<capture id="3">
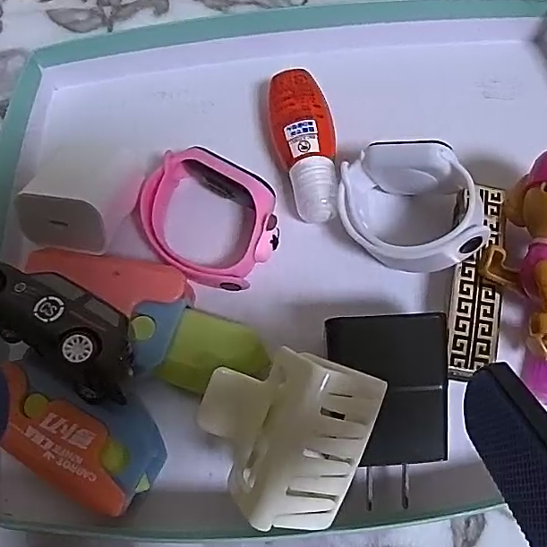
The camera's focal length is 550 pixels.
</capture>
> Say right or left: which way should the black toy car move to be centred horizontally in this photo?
right
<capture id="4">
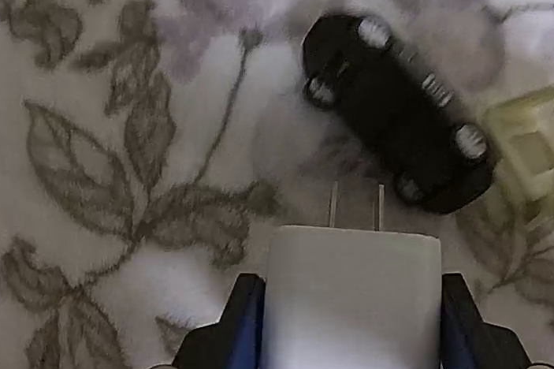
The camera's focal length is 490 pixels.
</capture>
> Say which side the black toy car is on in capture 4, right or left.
right
